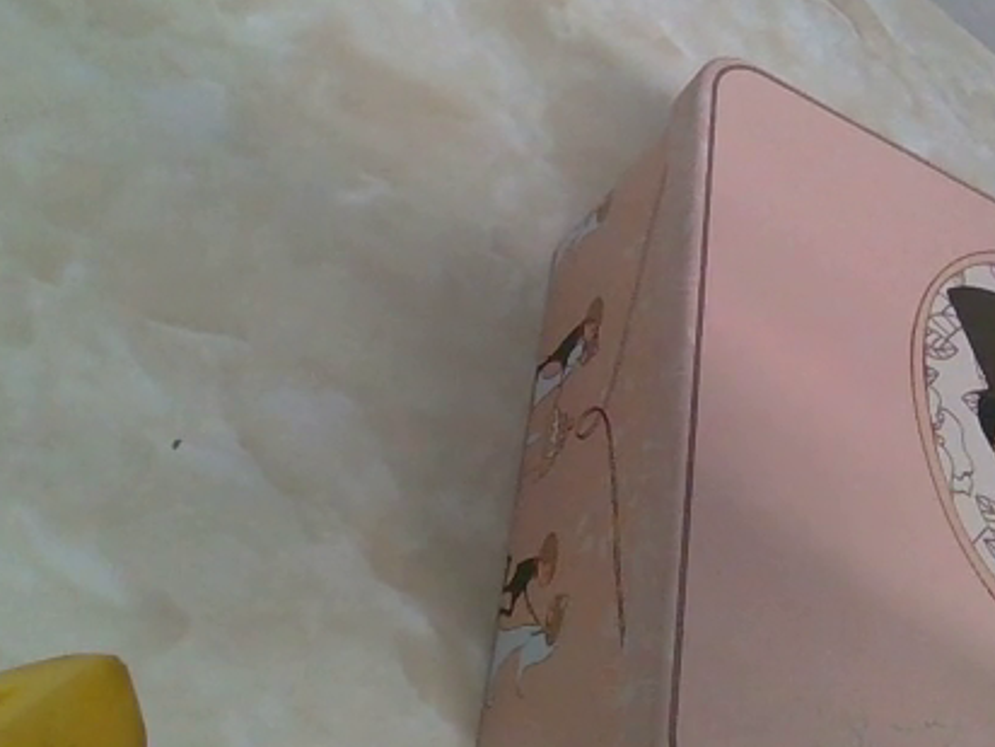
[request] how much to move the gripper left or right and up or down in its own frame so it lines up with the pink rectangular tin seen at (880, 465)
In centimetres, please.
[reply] It's 5.6 cm right and 3.5 cm down in the gripper's frame.
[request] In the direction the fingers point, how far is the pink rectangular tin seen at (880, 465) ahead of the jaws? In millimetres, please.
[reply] Approx. 102 mm.
